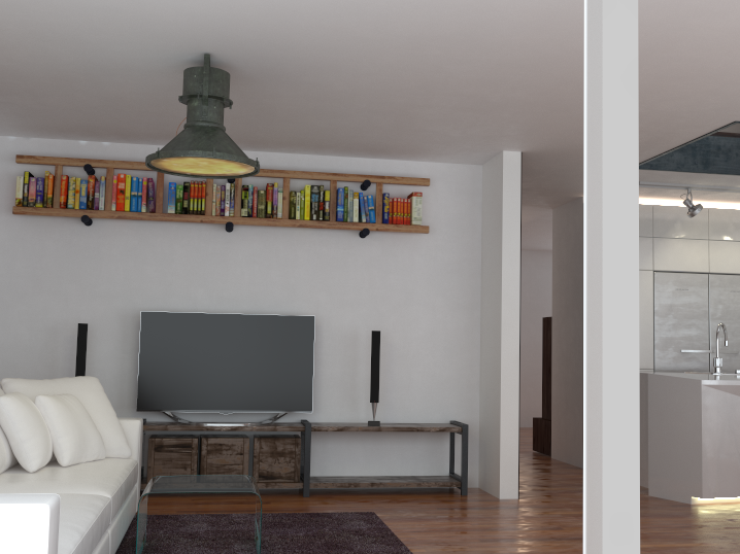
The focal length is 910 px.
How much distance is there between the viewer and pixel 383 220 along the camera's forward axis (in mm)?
6861

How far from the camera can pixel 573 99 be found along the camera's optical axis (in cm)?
527

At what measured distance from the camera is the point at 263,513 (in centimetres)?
563

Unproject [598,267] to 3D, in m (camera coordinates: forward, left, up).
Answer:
(2.02, -0.51, 0.02)

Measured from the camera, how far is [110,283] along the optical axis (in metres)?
6.67

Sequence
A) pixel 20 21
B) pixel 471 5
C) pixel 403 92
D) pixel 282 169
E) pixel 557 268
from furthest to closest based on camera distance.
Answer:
pixel 557 268 > pixel 282 169 > pixel 403 92 > pixel 20 21 > pixel 471 5

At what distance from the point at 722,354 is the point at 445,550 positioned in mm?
4758

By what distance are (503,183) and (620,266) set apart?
4.70 metres

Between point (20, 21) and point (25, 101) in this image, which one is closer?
point (20, 21)

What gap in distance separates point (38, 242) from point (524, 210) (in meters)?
4.87

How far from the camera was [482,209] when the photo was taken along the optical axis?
23.4 feet

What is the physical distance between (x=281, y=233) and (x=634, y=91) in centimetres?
501

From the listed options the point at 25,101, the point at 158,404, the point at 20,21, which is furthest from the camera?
the point at 158,404

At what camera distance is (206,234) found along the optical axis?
22.3ft

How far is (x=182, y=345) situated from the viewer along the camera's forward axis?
653 centimetres

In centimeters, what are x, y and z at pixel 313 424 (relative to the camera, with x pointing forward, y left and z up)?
(663, 40, -107)

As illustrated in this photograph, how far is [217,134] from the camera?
181 inches

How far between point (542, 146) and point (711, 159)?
1.68 meters

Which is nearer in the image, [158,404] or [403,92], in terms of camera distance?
[403,92]

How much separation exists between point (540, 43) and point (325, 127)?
2089 mm

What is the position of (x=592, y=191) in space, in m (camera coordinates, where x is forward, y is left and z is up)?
(2.07, -0.51, 0.20)

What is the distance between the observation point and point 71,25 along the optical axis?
4283mm

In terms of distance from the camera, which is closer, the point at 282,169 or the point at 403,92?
the point at 403,92
